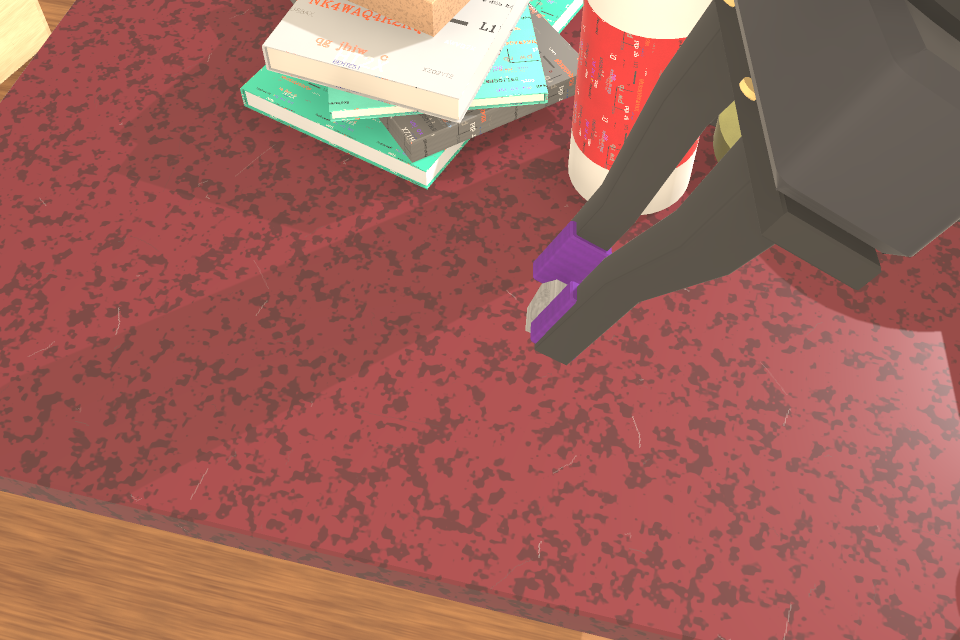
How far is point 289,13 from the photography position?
74.9 cm

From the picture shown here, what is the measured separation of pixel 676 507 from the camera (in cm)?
60.4

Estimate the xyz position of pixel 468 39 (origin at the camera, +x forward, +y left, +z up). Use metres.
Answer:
(0.732, 0.008, 0.197)

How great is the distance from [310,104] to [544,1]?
0.21 m

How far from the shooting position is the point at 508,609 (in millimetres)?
589

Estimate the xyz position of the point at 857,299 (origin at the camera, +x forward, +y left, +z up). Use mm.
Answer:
(690, -249, 14)

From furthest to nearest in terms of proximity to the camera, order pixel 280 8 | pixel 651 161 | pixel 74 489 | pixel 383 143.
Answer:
1. pixel 280 8
2. pixel 383 143
3. pixel 74 489
4. pixel 651 161

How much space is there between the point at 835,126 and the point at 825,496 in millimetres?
495

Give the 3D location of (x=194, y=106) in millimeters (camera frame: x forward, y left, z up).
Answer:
(797, 218, 163)

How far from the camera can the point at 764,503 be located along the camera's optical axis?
1.986 feet

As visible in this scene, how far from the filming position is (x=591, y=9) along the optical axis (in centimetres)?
62.3

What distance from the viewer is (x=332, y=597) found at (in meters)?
1.26

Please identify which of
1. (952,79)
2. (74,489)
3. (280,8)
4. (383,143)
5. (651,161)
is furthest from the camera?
(280,8)

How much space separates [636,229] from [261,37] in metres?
0.35

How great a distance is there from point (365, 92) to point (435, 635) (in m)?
0.73

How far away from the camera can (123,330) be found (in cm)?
67.7

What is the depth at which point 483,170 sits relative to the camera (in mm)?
758

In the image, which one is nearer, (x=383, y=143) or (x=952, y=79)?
(x=952, y=79)

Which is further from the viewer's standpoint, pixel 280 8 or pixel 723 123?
pixel 280 8

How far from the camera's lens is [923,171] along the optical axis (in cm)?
15.8

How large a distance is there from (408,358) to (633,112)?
21.0cm

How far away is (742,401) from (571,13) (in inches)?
14.78
